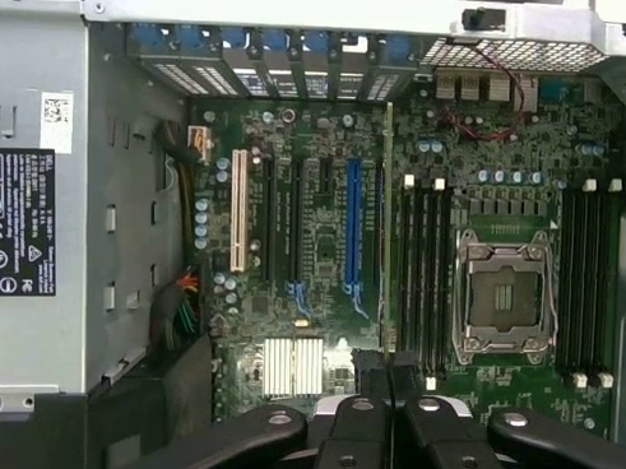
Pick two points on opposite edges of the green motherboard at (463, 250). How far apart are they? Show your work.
Physical size ≈ 31.5 cm
Edges: (194, 243), (615, 255)
Size in the image = √((615 − 194)² + (255 − 243)²) = 421 px
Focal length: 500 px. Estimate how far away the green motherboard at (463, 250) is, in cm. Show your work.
Depth = focal length × physical size / size in the image = 500 × 31.5 / 421 = 37.4 cm
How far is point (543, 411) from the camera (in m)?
0.387
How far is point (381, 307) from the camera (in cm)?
37.2
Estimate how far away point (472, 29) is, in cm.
22.3
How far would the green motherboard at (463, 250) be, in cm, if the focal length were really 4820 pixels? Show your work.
Depth = focal length × physical size / size in the image = 4820 × 31.5 / 421 = 360.6 cm
